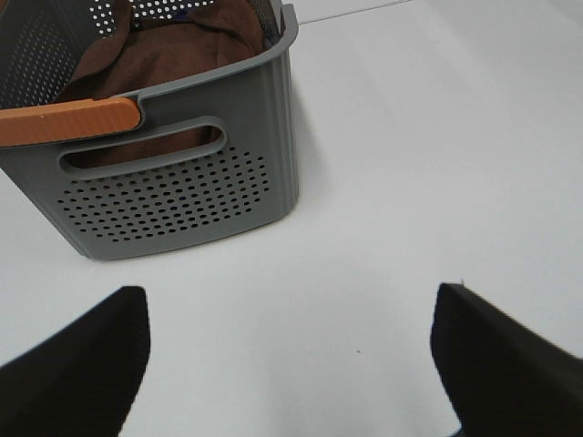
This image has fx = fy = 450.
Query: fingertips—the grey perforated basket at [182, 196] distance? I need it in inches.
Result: I estimate 10.7 inches.
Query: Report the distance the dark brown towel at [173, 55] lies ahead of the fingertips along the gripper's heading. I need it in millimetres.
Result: Something like 367 millimetres.
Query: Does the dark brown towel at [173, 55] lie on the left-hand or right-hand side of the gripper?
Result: Confirmed: left.
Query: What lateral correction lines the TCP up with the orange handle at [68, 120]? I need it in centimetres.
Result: From here, 13.7 centimetres left.
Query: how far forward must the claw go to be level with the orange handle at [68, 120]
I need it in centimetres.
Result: Estimated 18.5 centimetres.
